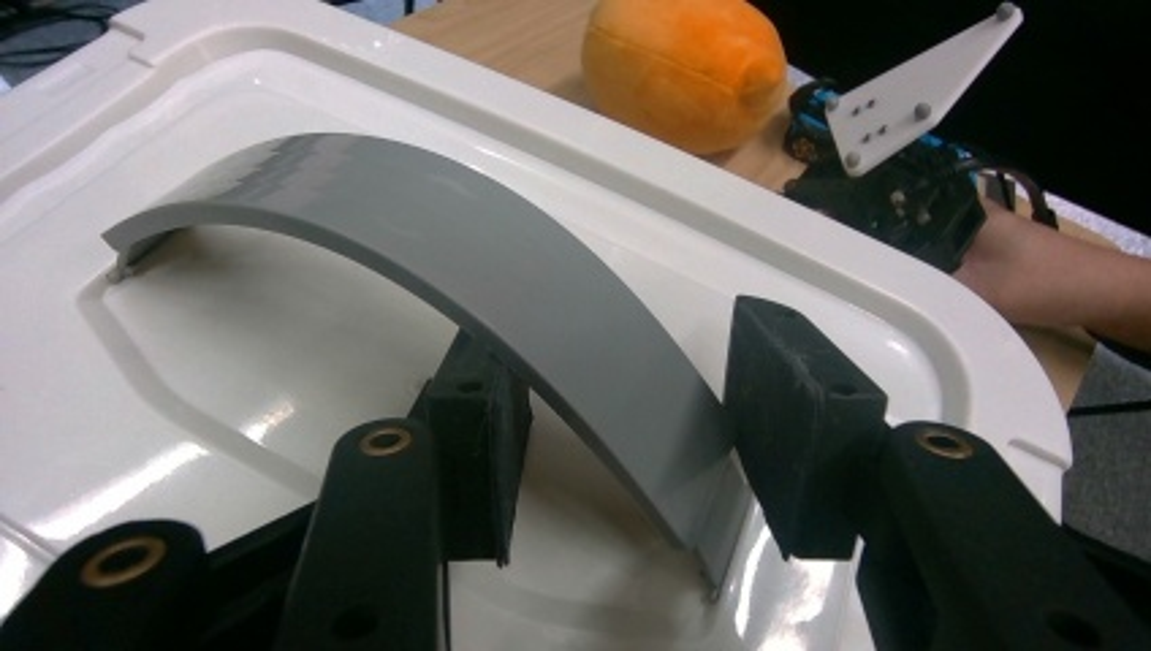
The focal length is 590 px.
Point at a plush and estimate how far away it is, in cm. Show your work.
Pixel: (685, 61)
Endpoints: (585, 77), (785, 77)
Size in pixels = 785 - 585 = 200 px
Real size ≈ 13.6 cm
Distance from the camera = focal length × real size / size in pixels = 590 × 13.6 / 200 = 40.1 cm
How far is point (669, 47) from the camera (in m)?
0.371
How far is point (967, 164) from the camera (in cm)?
27.3
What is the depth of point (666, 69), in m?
0.376
